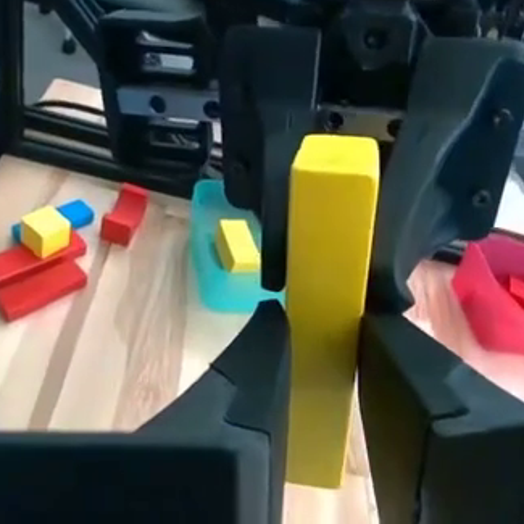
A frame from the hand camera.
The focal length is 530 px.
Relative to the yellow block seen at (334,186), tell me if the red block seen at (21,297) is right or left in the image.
left
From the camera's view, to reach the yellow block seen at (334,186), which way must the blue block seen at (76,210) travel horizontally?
right
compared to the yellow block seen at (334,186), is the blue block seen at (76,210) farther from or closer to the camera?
farther
